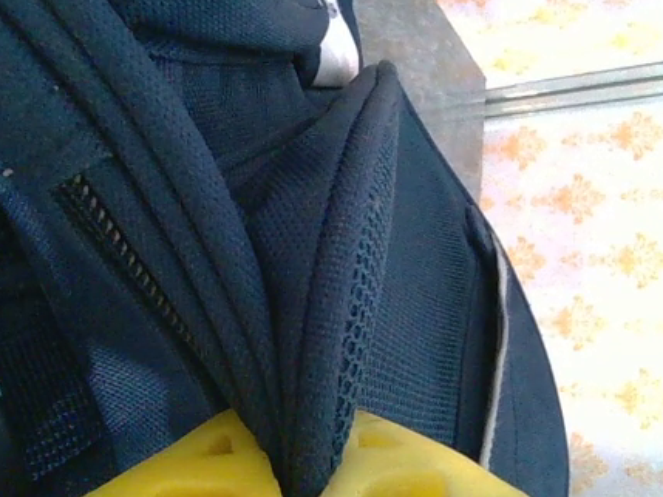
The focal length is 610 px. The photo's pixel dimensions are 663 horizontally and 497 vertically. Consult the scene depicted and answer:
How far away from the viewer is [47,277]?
0.310 ft

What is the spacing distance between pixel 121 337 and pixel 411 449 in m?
0.049

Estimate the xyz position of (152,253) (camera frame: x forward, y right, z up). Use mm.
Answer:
(82, -25, -1)

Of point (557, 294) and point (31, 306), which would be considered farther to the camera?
point (557, 294)

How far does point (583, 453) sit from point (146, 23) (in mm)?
655

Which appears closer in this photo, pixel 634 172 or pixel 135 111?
pixel 135 111

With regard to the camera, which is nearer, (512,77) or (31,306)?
(31,306)

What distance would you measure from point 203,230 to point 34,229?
0.030 meters

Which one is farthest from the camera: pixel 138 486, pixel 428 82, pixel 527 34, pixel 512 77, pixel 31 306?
pixel 512 77

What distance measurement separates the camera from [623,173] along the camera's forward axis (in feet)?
2.240

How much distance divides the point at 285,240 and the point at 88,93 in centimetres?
3.3

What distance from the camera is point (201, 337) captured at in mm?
82

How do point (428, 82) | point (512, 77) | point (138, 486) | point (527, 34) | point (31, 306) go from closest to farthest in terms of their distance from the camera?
point (138, 486) → point (31, 306) → point (428, 82) → point (527, 34) → point (512, 77)

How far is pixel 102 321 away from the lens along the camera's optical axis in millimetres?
96

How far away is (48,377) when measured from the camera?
0.102 metres

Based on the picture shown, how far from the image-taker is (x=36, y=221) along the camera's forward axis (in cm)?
8.9

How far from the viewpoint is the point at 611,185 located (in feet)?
2.253

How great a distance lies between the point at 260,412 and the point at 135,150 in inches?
1.50

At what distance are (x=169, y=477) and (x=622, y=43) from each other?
69.8 cm

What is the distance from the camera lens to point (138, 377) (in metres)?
0.100

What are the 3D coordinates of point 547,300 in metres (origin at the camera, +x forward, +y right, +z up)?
(0.693, 0.242, -0.057)

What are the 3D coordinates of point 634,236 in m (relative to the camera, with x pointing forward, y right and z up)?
(0.662, 0.324, 0.013)

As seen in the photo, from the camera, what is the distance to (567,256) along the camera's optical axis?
2.272 ft
